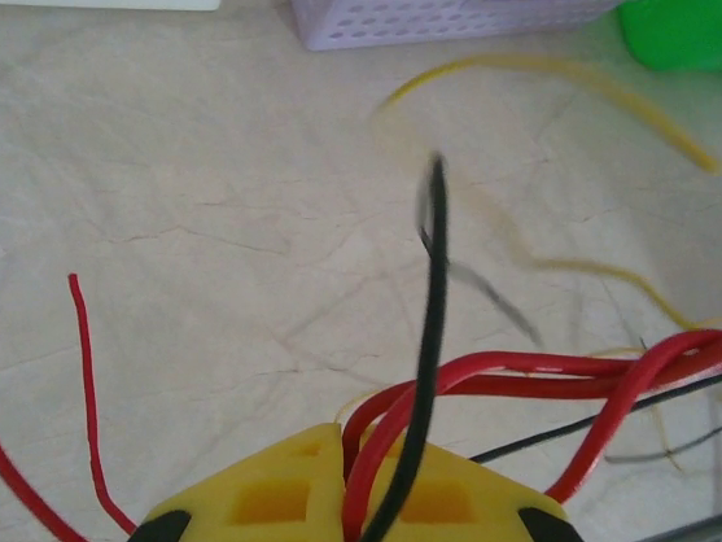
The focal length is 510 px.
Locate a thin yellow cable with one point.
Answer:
(548,68)

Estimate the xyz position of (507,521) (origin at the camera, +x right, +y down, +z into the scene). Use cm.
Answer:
(1.8, 3.0, 6.2)

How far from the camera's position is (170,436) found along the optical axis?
10.28 inches

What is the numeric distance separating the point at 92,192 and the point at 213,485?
0.23 meters

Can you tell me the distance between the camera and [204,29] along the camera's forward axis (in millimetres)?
286

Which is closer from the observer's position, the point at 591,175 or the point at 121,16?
the point at 121,16

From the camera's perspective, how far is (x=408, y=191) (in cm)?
32.8

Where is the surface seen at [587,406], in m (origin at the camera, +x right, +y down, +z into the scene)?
(0.161, 0.096, 0.367)

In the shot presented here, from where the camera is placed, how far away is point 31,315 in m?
0.24

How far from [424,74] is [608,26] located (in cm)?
18.6

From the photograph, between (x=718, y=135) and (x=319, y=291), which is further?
(x=718, y=135)

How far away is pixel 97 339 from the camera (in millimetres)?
252

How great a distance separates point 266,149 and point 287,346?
4.51 inches

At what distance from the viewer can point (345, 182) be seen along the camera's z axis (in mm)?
312

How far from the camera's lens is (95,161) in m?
0.26

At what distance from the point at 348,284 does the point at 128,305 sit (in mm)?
122

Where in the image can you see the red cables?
(523, 370)

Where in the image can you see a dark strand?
[432, 287]

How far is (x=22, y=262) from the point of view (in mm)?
243

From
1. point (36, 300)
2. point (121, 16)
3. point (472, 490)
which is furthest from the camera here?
point (121, 16)
